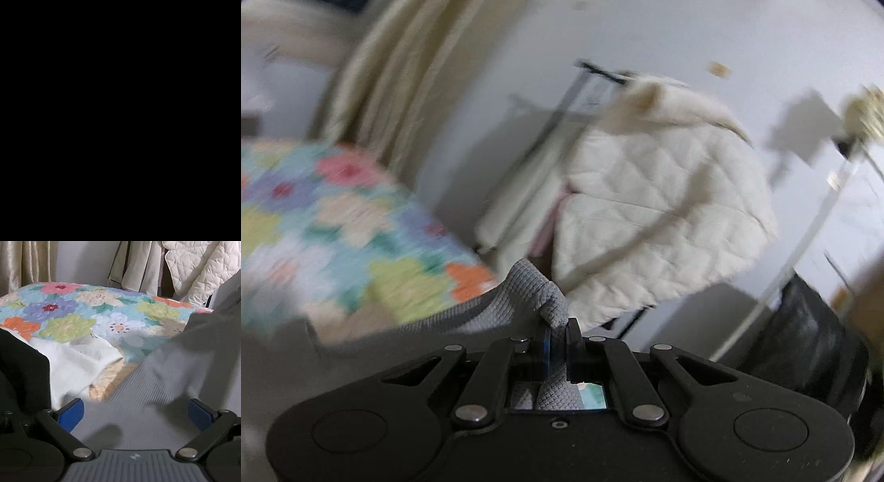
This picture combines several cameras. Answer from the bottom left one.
### From the camera, how far is the floral bedspread located at (94, 313)?
a. 90.4 cm b. 43.4 cm
b

### Of the two, the point at (125, 257) and the point at (90, 325), which one is farther back?
a. the point at (125, 257) b. the point at (90, 325)
a

### which of the point at (184, 244) and the point at (234, 278) does the camera see from farther away
a. the point at (234, 278) b. the point at (184, 244)
a

